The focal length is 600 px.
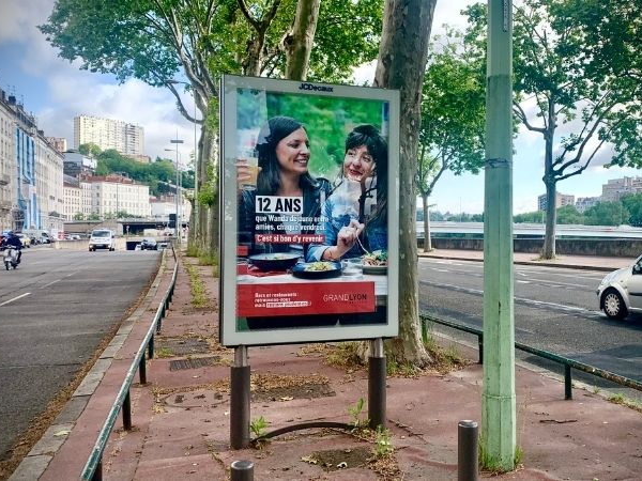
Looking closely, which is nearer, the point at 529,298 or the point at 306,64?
the point at 306,64

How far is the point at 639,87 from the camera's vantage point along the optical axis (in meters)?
26.4

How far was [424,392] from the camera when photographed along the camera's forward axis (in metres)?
5.96

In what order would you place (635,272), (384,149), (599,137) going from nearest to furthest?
(384,149)
(635,272)
(599,137)

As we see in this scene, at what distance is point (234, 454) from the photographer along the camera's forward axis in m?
4.38

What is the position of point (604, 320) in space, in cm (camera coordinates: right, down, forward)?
(522, 147, 1094)

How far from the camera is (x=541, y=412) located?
5340mm

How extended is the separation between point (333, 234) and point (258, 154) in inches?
32.7

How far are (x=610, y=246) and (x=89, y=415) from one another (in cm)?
3179

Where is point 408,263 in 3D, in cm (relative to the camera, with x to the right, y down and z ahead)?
(100, 26, 687)

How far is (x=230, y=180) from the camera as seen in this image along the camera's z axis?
14.3 ft

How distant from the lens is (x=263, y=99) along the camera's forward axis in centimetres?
443

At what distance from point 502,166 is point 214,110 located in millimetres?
19789

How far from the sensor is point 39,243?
74.7 metres

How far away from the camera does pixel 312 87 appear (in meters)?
4.56

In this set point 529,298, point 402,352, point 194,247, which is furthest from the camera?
point 194,247

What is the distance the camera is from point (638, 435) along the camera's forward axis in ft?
15.2

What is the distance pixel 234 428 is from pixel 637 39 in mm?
24320

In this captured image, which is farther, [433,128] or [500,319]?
[433,128]

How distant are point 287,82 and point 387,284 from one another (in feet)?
5.71

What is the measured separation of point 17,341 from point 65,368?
7.79 ft

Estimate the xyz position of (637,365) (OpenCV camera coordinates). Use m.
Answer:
(3.95, 1.56, 7.40)

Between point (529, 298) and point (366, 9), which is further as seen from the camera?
point (366, 9)
